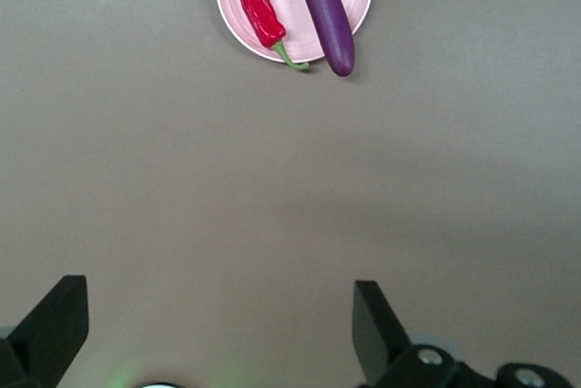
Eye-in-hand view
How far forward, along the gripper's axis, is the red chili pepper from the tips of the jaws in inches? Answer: 16.5 inches
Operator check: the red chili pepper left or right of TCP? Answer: right
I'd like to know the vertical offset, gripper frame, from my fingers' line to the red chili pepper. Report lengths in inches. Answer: 6.2 inches up
